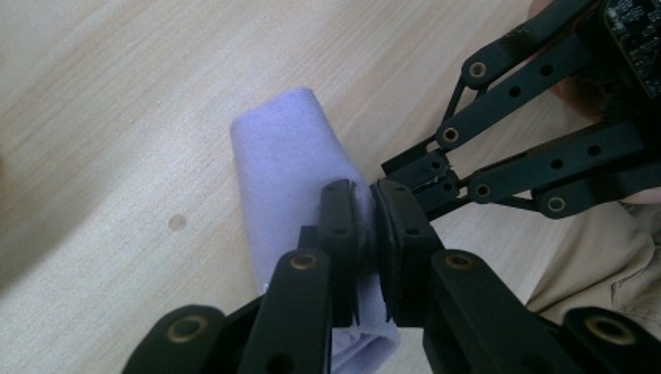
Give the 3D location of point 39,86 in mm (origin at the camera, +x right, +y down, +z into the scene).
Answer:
(-108, -38, 125)

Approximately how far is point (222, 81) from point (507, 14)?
0.160 meters

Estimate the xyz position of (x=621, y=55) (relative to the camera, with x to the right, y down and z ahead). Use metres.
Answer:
(0.079, -0.036, 0.091)

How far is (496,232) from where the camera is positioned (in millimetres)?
171

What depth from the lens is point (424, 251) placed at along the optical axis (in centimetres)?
7.3

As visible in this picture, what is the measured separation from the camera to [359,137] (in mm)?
157

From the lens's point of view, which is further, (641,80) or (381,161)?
(381,161)

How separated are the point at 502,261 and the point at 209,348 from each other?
15.9cm

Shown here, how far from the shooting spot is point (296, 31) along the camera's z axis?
0.505 feet

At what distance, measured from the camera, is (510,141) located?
0.179 meters

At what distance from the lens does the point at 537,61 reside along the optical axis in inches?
4.06

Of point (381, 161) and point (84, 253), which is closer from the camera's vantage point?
point (84, 253)

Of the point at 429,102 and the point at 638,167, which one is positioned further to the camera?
the point at 429,102

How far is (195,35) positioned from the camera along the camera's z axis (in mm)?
142

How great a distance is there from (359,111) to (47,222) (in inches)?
5.14

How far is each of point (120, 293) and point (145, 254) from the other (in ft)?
0.053

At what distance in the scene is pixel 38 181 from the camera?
0.400 feet

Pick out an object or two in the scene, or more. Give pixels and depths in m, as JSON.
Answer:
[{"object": "cloth", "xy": [284, 156], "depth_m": 0.095}]
